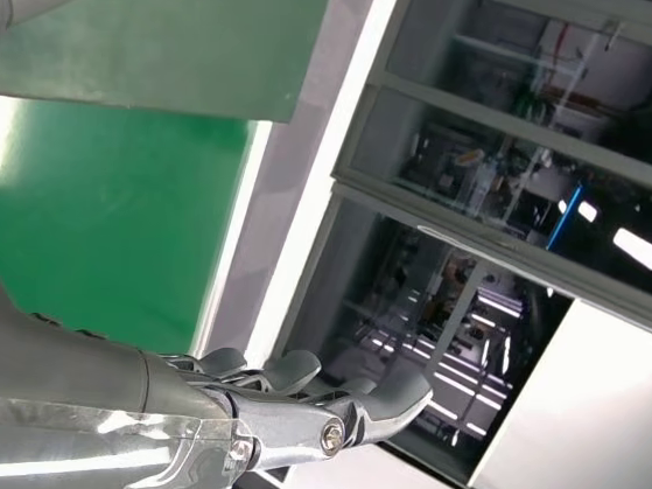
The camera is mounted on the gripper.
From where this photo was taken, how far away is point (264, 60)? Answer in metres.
0.6m.
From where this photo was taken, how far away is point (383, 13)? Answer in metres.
2.6m.
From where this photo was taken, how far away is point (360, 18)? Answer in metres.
2.5m.
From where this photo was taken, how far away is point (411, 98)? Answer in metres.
2.8m.
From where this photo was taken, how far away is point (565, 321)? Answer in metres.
2.9m.
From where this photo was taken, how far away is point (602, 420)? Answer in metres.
2.9m.
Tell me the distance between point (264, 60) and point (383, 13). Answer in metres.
2.2m.
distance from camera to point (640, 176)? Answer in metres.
2.5m.
